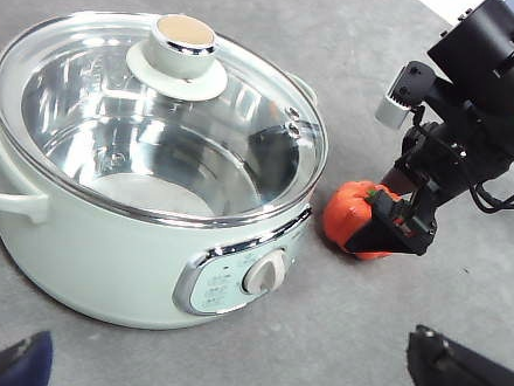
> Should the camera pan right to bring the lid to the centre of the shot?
no
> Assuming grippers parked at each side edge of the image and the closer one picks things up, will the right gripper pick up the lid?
no
